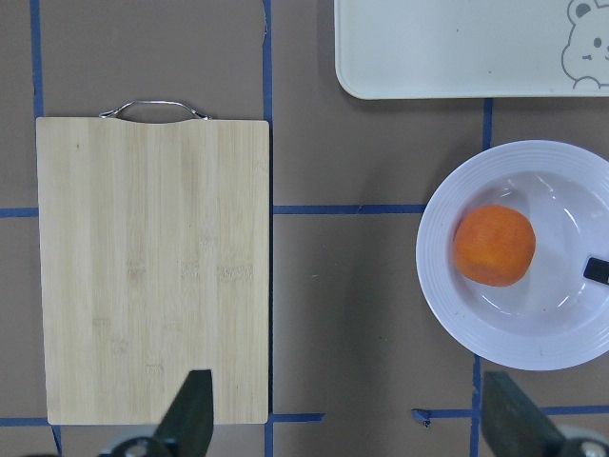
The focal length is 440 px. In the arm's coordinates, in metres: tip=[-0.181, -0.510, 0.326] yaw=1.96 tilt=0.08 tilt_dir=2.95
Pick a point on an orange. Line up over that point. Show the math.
Orange: at (493, 243)
Where the gripper would land: (308, 267)
Gap right in the image: about 0.182 m
Gap up in the image: about 0.027 m
Image right, in the arm's axes = (cos(yaw), sin(yaw)) = (cos(1.96), sin(1.96)) = (-0.379, 0.925)
Image up, in the arm's axes = (-sin(yaw), cos(yaw)) = (-0.925, -0.379)
Move = gap right * image right + gap up * image up = 0.182 * (-0.379, 0.925) + 0.027 * (-0.925, -0.379) = (-0.094, 0.158) m
Goal = tip + move = (-0.181, -0.510) + (-0.094, 0.158) = (-0.275, -0.352) m
Distance to move = sqrt((-0.094)^2 + 0.158^2) = 0.184 m
Already lined up (within 0.02 m)? 0.184 >= 0.02, so no
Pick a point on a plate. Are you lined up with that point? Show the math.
Plate: at (544, 323)
Where the gripper would land: (308, 267)
Gap right in the image: about 0.261 m
Gap up in the image: about -0.067 m
Image right, in the arm's axes = (cos(yaw), sin(yaw)) = (cos(1.96), sin(1.96)) = (-0.379, 0.925)
Image up, in the arm's axes = (-sin(yaw), cos(yaw)) = (-0.925, -0.379)
Move = gap right * image right + gap up * image up = 0.261 * (-0.379, 0.925) + (-0.067) * (-0.925, -0.379) = (-0.037, 0.267) m
Goal = tip + move = (-0.181, -0.510) + (-0.037, 0.267) = (-0.218, -0.243) m
Distance to move = sqrt((-0.037)^2 + 0.267^2) = 0.270 m
Lined up (within 0.02 m)? 0.270 >= 0.02, so no
